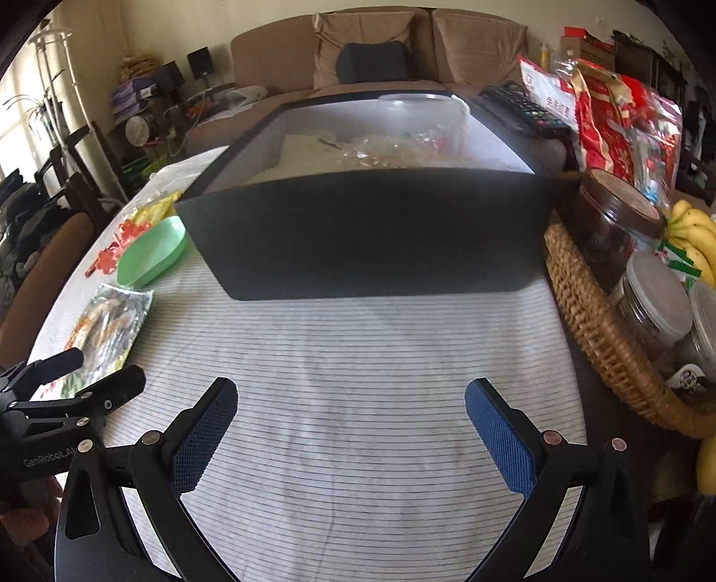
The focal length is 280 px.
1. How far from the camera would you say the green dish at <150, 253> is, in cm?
34.8 centimeters
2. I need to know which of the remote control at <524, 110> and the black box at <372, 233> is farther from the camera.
the remote control
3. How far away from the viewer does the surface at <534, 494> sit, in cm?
4.2 centimeters
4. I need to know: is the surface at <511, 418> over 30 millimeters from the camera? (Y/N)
Y
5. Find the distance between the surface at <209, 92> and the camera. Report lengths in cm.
103.6 centimeters
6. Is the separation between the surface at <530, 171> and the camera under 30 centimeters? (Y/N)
Y
